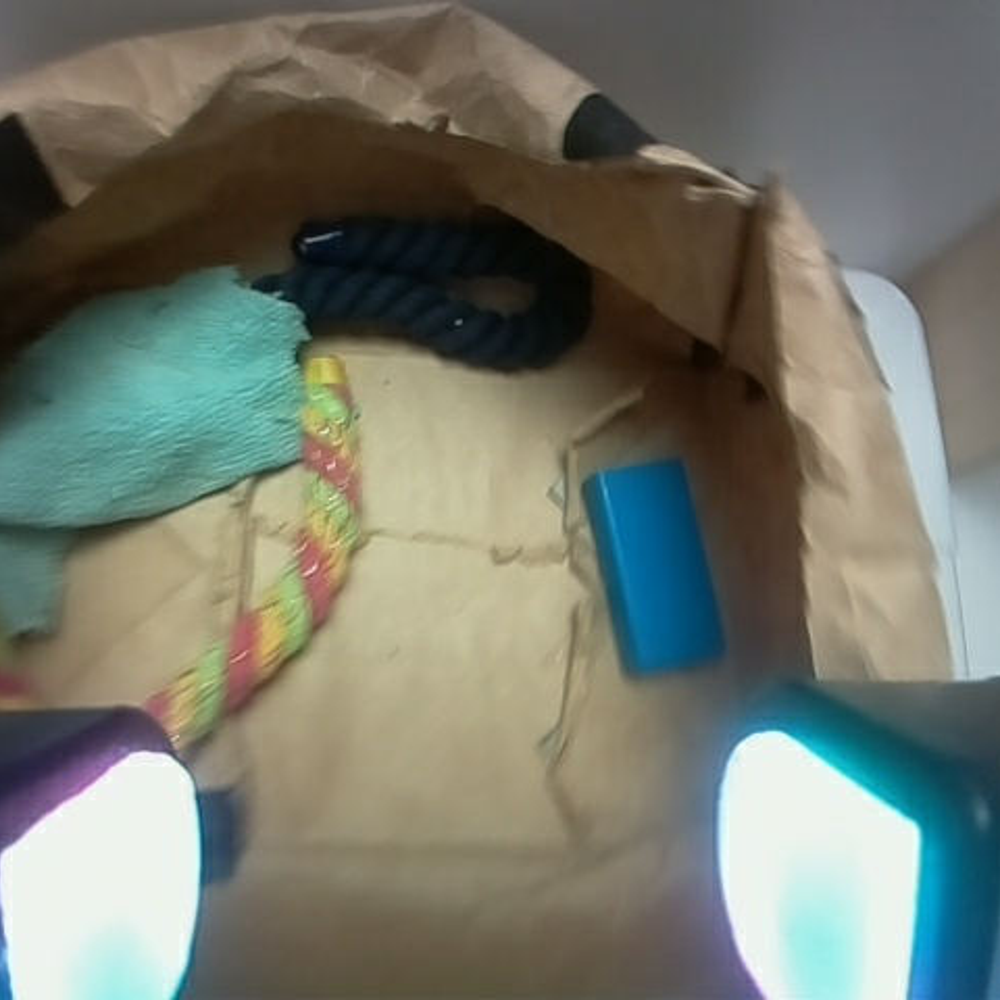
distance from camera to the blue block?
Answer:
about 214 millimeters
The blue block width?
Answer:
about 32 millimeters
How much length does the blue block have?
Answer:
about 63 millimeters
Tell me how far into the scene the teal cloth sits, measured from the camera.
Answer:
about 197 millimeters
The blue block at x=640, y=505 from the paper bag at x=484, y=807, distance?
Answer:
about 104 millimeters
